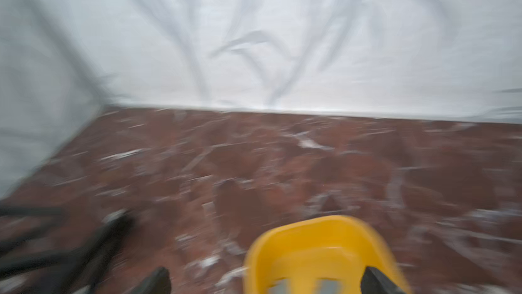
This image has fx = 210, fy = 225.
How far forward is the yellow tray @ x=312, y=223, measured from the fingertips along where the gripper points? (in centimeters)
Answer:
~15.2 cm
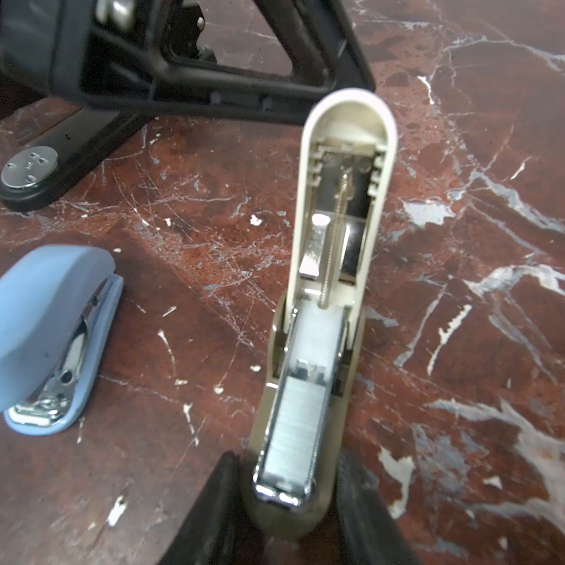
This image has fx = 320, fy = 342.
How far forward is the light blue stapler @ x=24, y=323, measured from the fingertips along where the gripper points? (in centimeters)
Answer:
~1.8 cm
